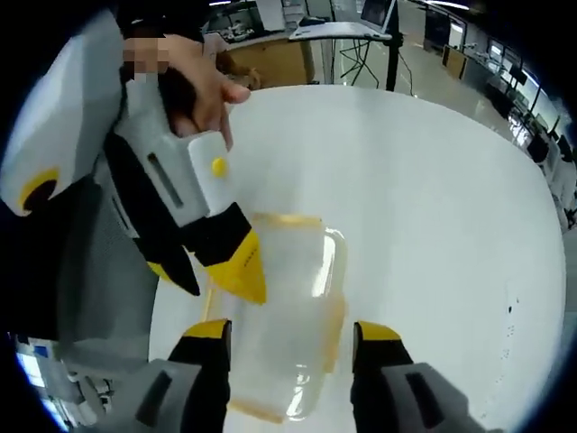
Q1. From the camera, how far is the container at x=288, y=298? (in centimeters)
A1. approximately 21 centimeters

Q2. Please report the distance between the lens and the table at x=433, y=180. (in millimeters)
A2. approximately 229 millimeters

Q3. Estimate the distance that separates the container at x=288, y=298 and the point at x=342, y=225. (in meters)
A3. approximately 0.11 meters

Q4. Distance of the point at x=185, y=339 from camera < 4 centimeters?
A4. no

